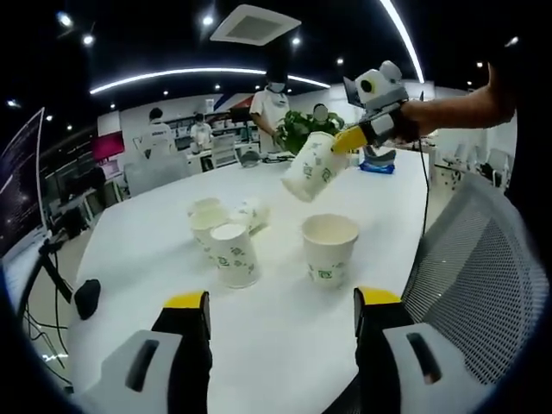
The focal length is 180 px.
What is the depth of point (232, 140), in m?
3.081
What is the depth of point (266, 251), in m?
0.329
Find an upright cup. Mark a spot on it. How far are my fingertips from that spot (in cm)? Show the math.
Where the fingertips would meet: pixel (276, 276), depth: about 12.4 cm
Upright cup: pixel (329, 248), depth: about 19.3 cm
Forward = object depth - fingertip depth = 19.3 - 12.4 = 6.9 cm
Right of the fingertips: about 5.7 cm
Down from the fingertips: about -0.4 cm
Distance = sqrt(forward^2 + right^2 + down^2) = sqrt(6.9^2 + 5.7^2 + (-0.4)^2) = 9.0 cm
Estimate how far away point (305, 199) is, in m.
0.233
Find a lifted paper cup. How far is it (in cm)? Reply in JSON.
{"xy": [310, 167], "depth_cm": 22.4}
